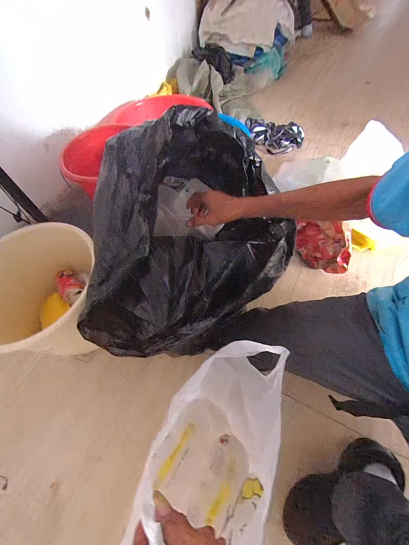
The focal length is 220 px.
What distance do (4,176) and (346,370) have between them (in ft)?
3.18

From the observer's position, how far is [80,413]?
2.014 ft

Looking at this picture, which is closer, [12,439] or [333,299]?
[333,299]

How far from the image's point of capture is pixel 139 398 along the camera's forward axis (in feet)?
2.00

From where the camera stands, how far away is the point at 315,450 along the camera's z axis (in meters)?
0.55

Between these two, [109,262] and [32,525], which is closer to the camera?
[109,262]

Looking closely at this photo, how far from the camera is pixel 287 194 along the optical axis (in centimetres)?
44.0

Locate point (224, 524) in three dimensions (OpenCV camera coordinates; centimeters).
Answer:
(3.7, 47.9, 42.6)

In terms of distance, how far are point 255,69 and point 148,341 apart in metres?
1.85

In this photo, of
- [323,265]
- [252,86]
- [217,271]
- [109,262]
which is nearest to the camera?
[109,262]

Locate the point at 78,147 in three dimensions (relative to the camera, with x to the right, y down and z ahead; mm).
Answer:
(-417, -413, 744)

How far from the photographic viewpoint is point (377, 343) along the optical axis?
0.40m

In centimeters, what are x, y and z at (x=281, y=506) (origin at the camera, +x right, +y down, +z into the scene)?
(17.3, 52.5, 50.4)

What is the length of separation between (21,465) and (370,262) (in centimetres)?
118.0

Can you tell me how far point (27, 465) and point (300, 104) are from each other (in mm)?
2056

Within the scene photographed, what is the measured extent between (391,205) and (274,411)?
15.20 inches

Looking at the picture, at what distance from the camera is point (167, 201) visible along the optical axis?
623 mm

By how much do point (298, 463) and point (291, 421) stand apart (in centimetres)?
8.4

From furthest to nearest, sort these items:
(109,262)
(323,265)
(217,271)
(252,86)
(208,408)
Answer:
(252,86) > (323,265) > (208,408) > (217,271) > (109,262)

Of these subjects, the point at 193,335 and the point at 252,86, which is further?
the point at 252,86

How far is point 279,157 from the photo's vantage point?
110.2cm

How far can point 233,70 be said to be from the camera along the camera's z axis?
1.35 m

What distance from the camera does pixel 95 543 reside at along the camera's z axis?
0.49 metres
